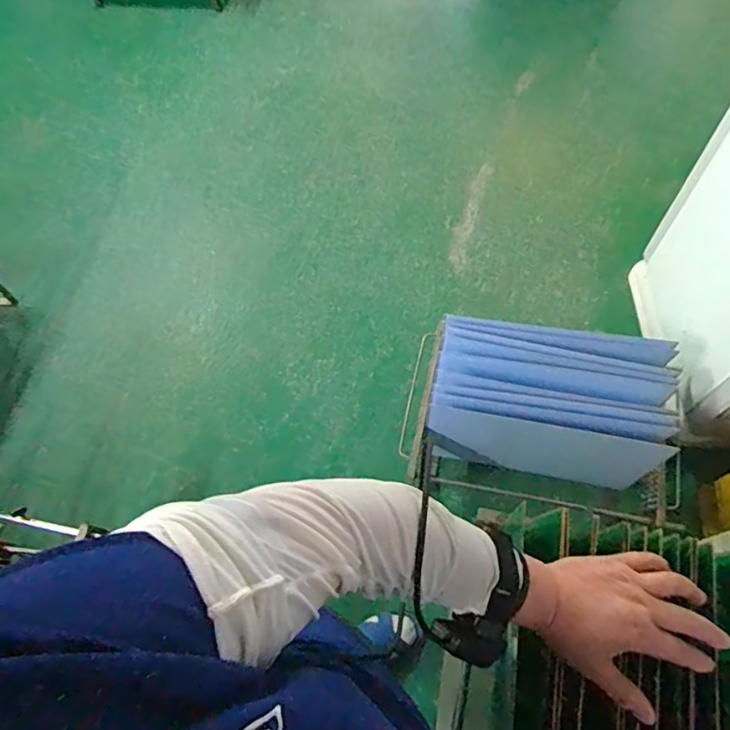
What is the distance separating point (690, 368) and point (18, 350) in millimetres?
1979

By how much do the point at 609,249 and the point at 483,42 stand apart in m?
1.05

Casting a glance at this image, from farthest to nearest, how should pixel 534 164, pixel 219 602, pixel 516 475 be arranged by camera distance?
pixel 534 164 > pixel 516 475 > pixel 219 602

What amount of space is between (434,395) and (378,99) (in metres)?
1.33

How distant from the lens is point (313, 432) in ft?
5.41

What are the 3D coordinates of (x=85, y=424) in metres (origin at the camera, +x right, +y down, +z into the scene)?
(-0.865, 0.183, 1.752)

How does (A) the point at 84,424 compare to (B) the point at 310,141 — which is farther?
(B) the point at 310,141

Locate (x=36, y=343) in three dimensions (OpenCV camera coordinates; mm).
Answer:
(-1067, -69, 1837)

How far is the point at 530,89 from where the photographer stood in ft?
6.97

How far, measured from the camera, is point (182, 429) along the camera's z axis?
5.671ft

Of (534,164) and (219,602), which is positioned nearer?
(219,602)

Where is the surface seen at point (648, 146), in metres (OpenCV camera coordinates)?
(1.016, -0.785, 2.028)

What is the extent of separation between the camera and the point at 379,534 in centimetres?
40.1

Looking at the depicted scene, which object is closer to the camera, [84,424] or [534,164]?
[84,424]

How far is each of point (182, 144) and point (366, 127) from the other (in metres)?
0.69

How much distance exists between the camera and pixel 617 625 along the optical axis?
495 millimetres

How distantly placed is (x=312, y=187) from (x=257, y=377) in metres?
0.71

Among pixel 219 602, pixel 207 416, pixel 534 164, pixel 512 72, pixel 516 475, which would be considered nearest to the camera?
pixel 219 602

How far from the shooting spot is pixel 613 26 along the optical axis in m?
2.24

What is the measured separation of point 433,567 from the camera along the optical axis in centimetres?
43.0

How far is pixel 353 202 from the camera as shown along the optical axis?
192.3 centimetres

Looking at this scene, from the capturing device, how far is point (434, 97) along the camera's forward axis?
2.12 meters

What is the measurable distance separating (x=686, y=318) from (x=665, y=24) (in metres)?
1.48
